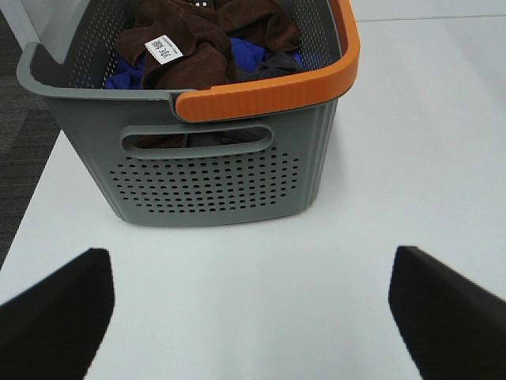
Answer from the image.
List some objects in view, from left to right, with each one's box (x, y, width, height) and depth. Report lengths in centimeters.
- gray plastic laundry basket: [17, 0, 334, 226], 36.3 cm
- blue cloth: [105, 55, 40, 34], 46.7 cm
- brown cloth: [115, 0, 121, 89], 39.9 cm
- brown cloth: [134, 135, 52, 14], 33.9 cm
- dark gray cloth: [187, 127, 82, 20], 33.1 cm
- brown cloth: [214, 0, 86, 54], 53.8 cm
- blue cloth: [230, 38, 36, 35], 51.1 cm
- dark gray cloth: [237, 51, 67, 31], 49.5 cm

